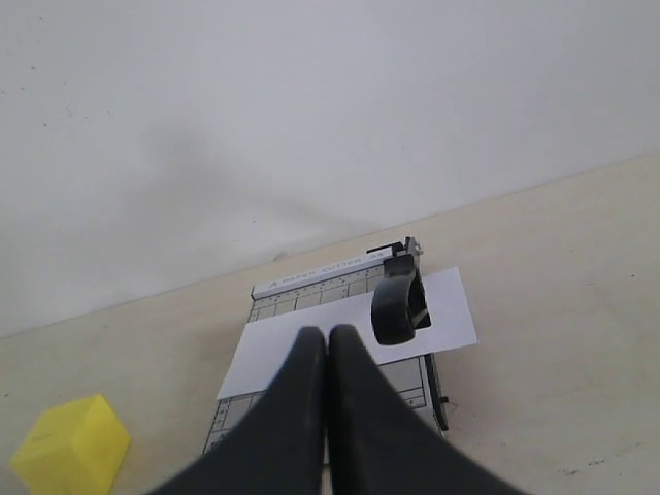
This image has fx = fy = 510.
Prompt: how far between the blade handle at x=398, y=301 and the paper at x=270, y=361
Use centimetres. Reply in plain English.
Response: The estimated distance from the paper at x=270, y=361 to the blade handle at x=398, y=301 is 24.7 cm.

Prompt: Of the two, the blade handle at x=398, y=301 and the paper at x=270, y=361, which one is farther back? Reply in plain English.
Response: Between the blade handle at x=398, y=301 and the paper at x=270, y=361, the greater distance from the camera belongs to the paper.

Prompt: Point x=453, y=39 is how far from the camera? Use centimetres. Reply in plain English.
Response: Judging by eye, point x=453, y=39 is 56.9 cm from the camera.

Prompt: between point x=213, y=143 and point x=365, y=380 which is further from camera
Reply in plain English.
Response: Of point x=213, y=143 and point x=365, y=380, the one with the larger depth is point x=213, y=143.

